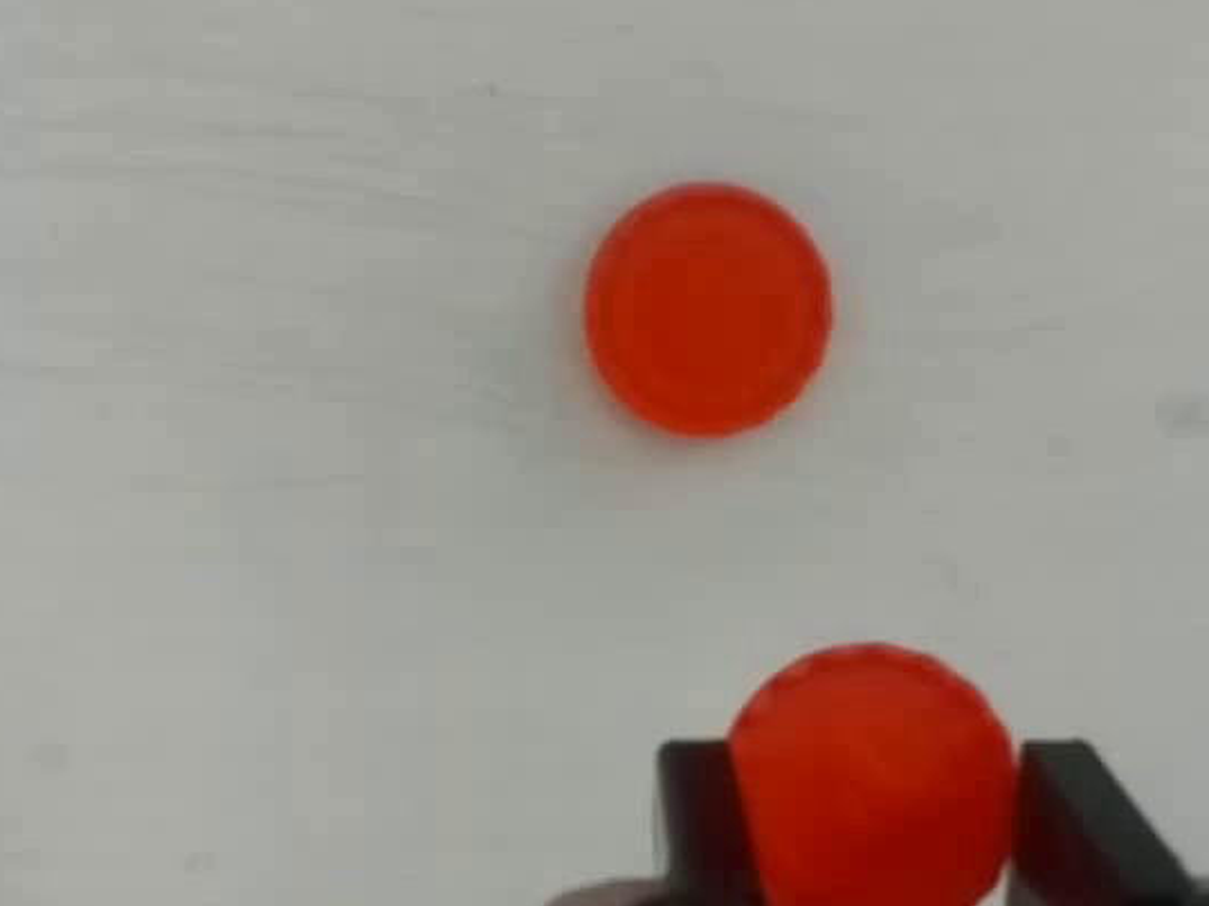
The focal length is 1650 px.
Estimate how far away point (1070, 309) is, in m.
0.218
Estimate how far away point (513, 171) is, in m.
0.206
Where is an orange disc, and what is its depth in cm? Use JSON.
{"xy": [704, 273], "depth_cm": 20.7}
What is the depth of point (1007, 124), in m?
0.210
